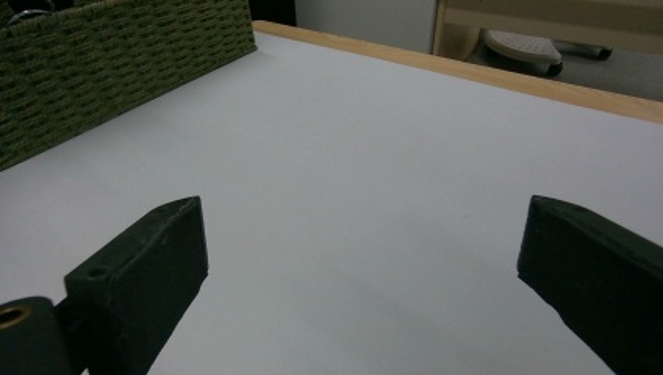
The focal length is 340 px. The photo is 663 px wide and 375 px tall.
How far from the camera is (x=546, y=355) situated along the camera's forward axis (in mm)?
188

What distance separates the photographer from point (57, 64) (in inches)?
13.94

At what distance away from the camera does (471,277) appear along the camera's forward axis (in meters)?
0.227

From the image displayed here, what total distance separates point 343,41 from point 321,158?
1.160ft

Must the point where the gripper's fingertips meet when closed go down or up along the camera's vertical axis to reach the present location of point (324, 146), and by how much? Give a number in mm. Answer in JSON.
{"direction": "up", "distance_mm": 48}

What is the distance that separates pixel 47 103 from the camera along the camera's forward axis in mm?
360

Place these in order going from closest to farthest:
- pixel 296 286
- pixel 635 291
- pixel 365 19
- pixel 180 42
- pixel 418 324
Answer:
pixel 635 291 < pixel 418 324 < pixel 296 286 < pixel 180 42 < pixel 365 19

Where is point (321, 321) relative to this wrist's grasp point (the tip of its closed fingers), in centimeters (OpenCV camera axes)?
(-1.5, 7.7, 10.0)

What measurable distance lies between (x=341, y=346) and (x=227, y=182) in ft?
0.604

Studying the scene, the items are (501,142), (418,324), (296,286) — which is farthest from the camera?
(501,142)

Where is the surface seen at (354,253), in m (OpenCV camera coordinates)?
(0.017, 0.049, 0.248)

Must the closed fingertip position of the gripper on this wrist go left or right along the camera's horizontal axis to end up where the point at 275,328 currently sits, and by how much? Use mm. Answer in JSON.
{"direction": "left", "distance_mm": 43}

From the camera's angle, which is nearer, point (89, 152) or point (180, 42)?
point (89, 152)

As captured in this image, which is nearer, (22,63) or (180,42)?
(22,63)

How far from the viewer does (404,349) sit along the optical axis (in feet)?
0.643

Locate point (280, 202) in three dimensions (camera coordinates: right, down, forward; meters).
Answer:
(-0.043, 0.013, 0.293)

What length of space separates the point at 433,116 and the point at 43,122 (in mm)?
423

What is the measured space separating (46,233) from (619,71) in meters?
2.186

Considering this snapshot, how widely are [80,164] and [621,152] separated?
527 millimetres

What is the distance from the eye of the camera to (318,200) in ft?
0.952

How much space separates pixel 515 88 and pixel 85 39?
0.513m

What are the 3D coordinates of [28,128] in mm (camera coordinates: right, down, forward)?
(-319, -61, 356)

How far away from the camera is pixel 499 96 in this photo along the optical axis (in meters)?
0.392

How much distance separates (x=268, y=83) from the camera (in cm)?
46.0

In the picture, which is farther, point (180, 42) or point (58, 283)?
point (180, 42)

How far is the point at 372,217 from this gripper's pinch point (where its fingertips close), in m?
0.162

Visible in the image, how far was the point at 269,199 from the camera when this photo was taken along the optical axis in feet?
0.970
